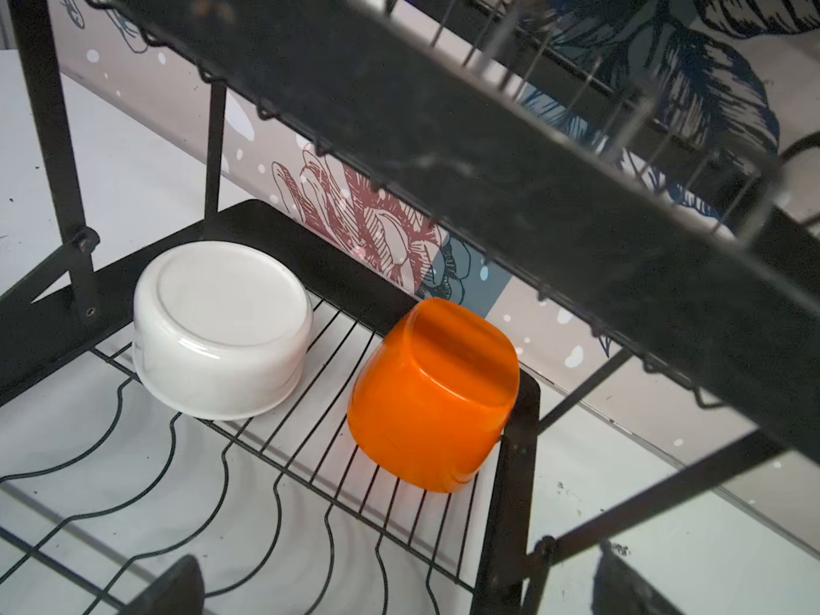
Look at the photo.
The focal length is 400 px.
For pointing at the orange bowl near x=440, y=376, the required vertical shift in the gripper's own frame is down.
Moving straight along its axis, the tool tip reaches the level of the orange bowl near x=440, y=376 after 140mm.
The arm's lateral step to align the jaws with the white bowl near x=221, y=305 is 104mm left.
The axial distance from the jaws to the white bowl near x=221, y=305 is 160mm.
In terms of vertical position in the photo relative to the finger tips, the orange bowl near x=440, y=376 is further up.
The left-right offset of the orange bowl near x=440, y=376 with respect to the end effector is 26mm right.
